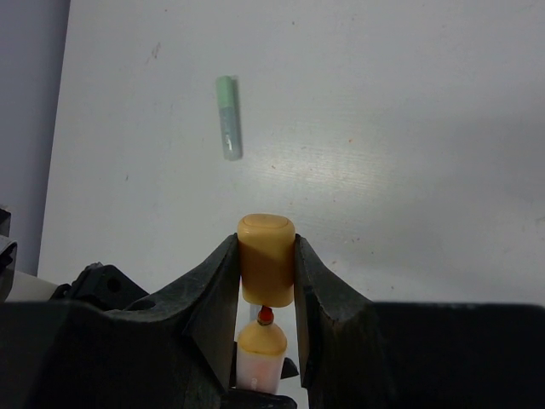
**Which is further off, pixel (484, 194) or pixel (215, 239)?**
Pixel (215, 239).

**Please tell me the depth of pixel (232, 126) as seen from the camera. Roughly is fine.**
470 mm.

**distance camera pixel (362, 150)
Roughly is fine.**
404 mm.

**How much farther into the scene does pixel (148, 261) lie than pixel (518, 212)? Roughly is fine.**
209 mm.

